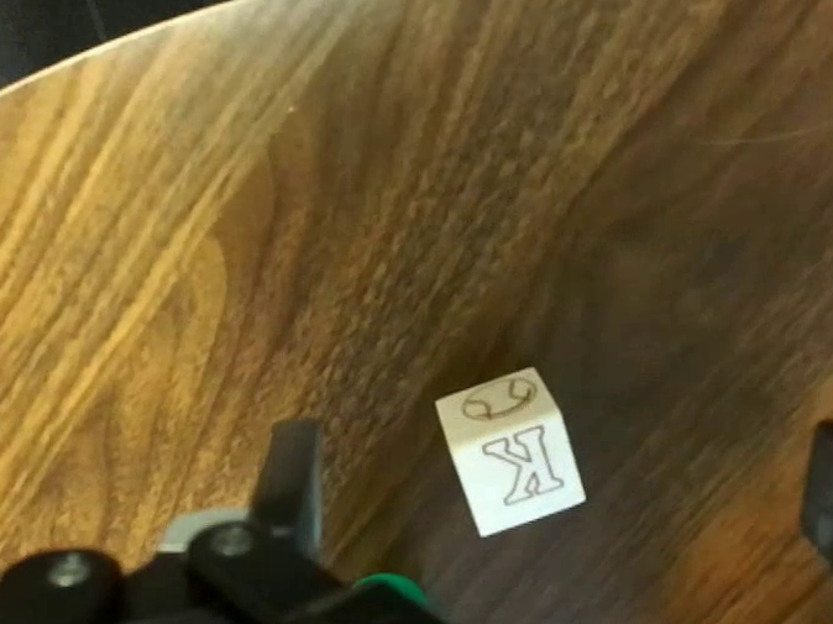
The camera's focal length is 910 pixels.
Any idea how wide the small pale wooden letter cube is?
In reality, the small pale wooden letter cube is 1.2 inches wide.
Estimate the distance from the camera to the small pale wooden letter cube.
The small pale wooden letter cube lies at roughly 9.3 inches from the camera.
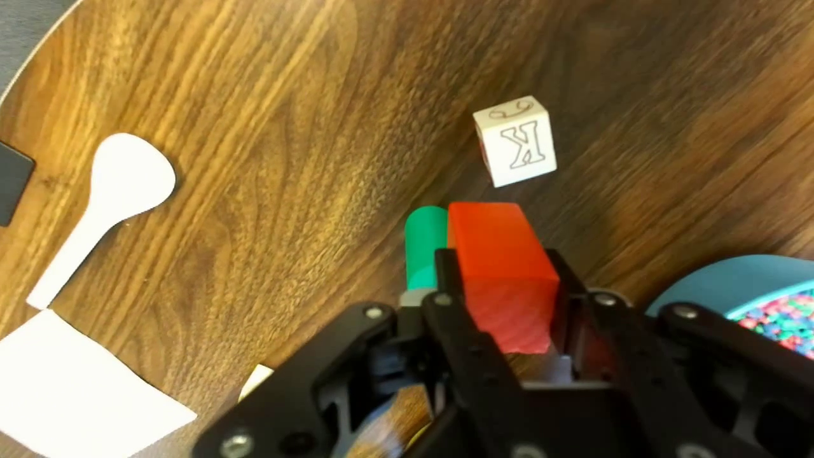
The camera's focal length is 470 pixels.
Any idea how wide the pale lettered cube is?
In reality, the pale lettered cube is 1.3 inches wide.
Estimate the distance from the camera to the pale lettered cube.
The pale lettered cube lies at roughly 8.3 inches from the camera.
